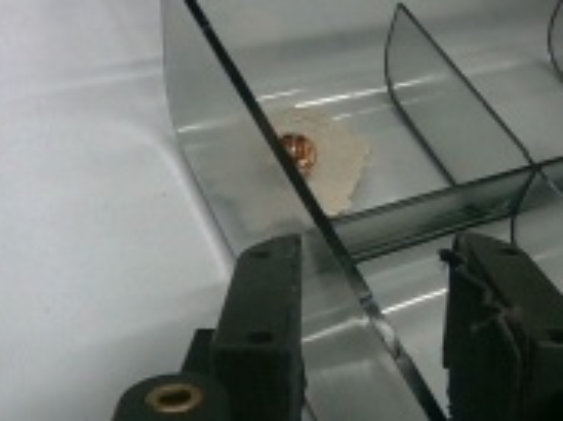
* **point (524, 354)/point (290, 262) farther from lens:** point (290, 262)
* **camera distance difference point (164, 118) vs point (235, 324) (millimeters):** 100
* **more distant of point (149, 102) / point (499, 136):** point (149, 102)
